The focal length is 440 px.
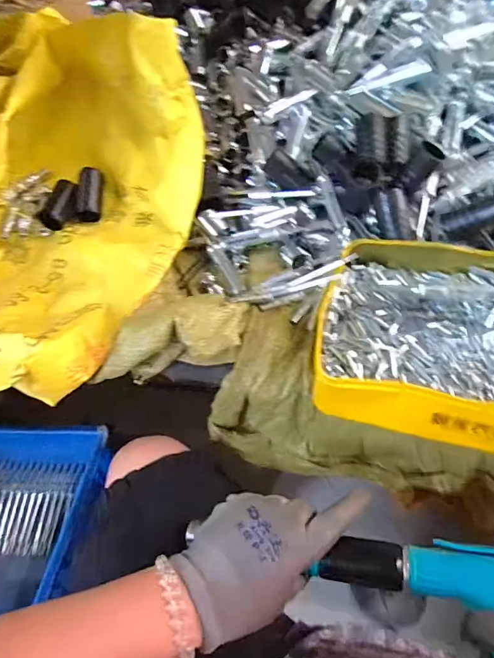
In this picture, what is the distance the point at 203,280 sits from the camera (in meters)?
0.51

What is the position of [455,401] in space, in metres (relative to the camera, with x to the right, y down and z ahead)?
(0.178, 0.062, 0.375)

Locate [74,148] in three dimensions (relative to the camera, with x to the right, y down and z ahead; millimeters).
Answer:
(-229, -241, 581)

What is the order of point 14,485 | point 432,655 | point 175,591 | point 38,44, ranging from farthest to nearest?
1. point 14,485
2. point 38,44
3. point 432,655
4. point 175,591

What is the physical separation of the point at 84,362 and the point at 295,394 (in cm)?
20.9

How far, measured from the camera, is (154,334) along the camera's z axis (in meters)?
0.40

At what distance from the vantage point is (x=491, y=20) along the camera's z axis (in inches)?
22.83

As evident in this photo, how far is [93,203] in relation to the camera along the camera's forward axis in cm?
54.5

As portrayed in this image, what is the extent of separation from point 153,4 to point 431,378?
0.78 meters

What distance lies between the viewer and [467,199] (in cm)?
52.8

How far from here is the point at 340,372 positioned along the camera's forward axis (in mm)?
421

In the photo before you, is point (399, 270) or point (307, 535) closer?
point (307, 535)

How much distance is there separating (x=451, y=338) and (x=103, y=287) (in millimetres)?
386

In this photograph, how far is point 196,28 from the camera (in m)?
0.77

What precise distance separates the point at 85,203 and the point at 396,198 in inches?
14.49

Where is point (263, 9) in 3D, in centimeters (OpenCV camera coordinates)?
(3.0, -57.0, 78.7)

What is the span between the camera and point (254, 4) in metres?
0.79

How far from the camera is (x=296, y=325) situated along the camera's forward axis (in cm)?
47.3

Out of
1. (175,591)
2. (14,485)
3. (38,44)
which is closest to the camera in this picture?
(175,591)

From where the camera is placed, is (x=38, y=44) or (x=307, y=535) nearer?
(x=307, y=535)

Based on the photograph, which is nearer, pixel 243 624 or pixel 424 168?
pixel 243 624

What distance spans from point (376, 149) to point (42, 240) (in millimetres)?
424

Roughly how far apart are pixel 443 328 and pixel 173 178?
34.9 cm
